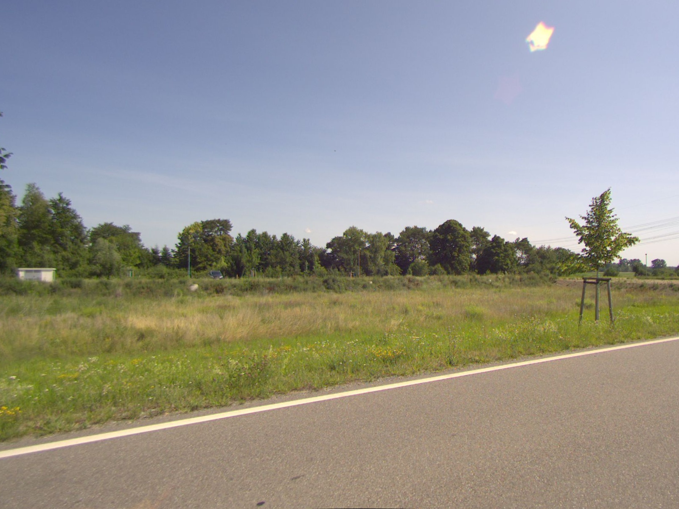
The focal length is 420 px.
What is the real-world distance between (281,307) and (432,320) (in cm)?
1022

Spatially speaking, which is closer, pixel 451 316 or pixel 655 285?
pixel 451 316

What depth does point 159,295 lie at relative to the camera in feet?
139

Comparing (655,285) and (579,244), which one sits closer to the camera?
(579,244)

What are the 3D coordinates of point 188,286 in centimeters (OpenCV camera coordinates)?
(-1702, 343, 4862)

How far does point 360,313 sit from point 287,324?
602 centimetres

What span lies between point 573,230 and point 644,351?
20.6 feet

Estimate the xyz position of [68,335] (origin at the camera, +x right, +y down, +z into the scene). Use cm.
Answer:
(-1154, 332, 1863)

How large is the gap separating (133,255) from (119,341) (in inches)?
1659

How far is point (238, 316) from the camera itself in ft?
81.1

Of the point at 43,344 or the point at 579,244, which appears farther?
the point at 43,344

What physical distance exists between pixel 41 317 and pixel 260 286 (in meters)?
28.3

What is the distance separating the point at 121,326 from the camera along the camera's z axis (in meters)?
20.3

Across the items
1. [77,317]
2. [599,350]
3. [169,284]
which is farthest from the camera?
[169,284]

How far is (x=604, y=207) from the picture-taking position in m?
11.7

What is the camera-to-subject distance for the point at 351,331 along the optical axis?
22.8m

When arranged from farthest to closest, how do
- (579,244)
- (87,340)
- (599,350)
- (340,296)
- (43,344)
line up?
1. (340,296)
2. (87,340)
3. (43,344)
4. (579,244)
5. (599,350)

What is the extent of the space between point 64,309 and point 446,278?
50.2 metres

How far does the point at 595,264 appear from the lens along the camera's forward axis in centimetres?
1205

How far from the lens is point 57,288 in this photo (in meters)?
43.0

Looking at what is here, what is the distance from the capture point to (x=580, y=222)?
40.1 ft

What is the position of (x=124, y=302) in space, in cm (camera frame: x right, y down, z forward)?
(-1775, 380, 3594)

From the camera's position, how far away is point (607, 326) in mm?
8724
